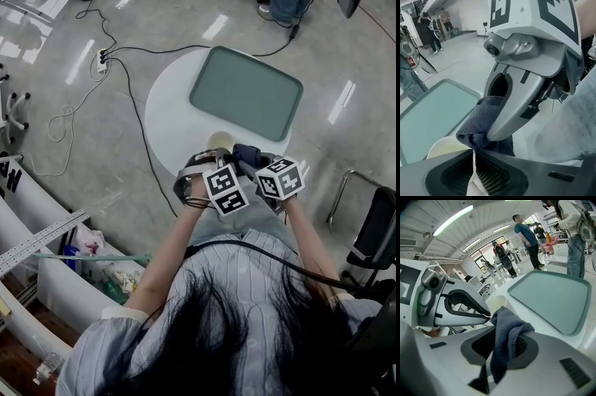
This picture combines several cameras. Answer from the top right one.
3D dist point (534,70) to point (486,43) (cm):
7.2
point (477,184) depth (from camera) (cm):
11.6
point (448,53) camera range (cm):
254.0
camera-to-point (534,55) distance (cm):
8.7
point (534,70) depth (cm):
8.6
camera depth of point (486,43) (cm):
10.7
